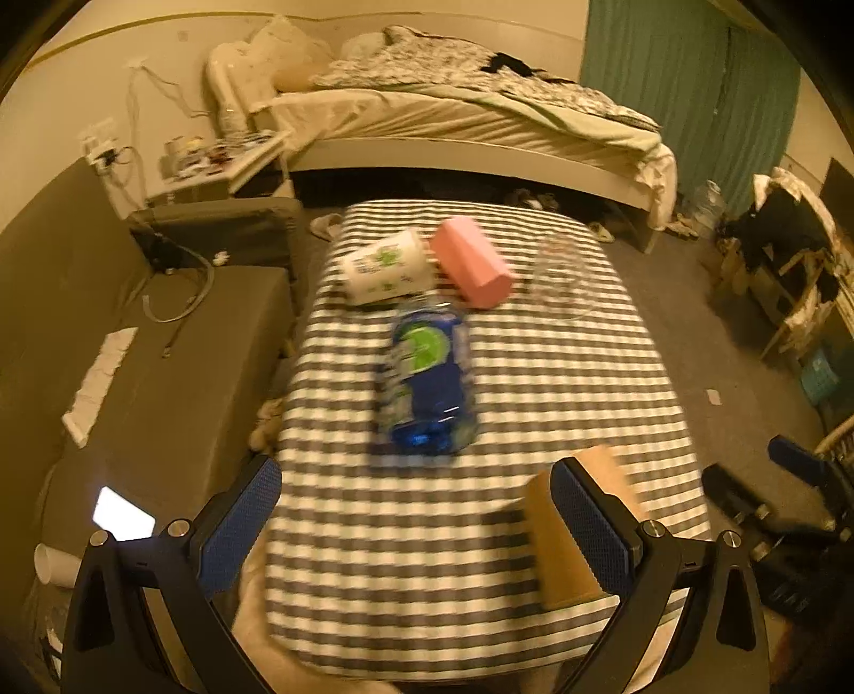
Q: open gripper how much for the white cup seen at x=395, y=266? Tell me briefly.
A: About 8.1 cm, judging by the image.
Q: From where this photo was taken, how far away is the blue plastic bottle seen at x=428, y=399? Tell me briefly.
A: Estimated at 21.0 cm.
